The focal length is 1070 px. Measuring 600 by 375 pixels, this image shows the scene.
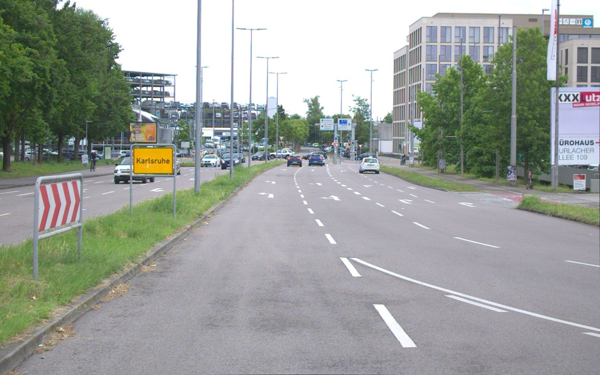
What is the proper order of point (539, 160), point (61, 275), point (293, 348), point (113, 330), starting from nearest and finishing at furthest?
point (293, 348), point (113, 330), point (61, 275), point (539, 160)

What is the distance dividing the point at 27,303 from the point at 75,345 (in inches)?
36.1

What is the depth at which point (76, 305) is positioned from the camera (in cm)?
1043

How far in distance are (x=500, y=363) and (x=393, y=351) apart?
0.92m

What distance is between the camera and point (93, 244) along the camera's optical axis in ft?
52.5

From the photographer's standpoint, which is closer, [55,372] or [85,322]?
[55,372]

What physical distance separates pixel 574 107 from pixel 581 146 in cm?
211

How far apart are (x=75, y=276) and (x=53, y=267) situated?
623 mm

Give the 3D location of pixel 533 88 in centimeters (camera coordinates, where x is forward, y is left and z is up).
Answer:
(6673, -1470, 589)

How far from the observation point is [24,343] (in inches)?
333

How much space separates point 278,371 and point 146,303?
12.8 feet

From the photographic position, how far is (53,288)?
36.8ft

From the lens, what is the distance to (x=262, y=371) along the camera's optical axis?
26.6ft

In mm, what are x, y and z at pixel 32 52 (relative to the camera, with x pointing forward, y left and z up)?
(60656, 15017, 7388)

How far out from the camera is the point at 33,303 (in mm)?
9606

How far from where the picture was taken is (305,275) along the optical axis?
1531cm

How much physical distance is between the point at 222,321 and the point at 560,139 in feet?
166

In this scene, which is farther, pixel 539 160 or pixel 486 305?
pixel 539 160

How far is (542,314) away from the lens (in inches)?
463

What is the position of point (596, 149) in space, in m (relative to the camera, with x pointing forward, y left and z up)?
(58.71, -16.37, 1.84)

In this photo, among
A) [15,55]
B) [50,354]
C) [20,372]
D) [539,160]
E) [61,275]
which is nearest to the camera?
[20,372]

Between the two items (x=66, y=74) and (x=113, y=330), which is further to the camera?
(x=66, y=74)

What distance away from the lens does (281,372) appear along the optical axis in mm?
8078
